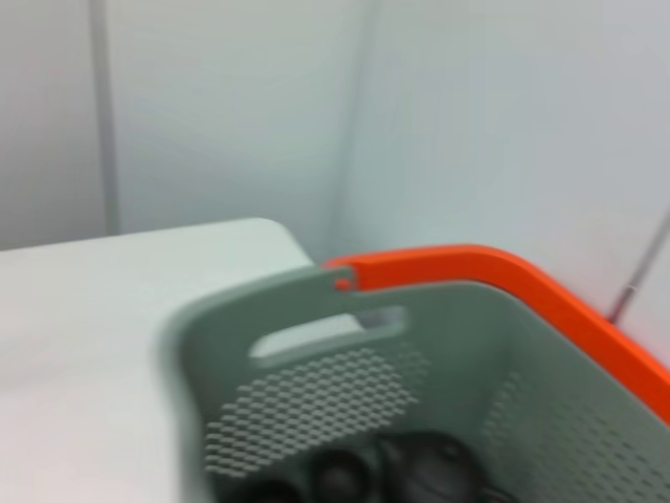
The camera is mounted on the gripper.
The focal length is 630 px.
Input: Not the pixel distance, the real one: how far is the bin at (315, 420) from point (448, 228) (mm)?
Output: 219mm.
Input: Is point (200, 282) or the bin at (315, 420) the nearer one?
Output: The bin at (315, 420).
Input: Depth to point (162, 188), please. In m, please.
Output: 0.758m.
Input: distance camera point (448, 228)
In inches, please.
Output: 22.4in.
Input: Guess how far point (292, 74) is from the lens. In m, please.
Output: 0.724m.
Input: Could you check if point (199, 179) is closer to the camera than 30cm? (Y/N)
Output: N.
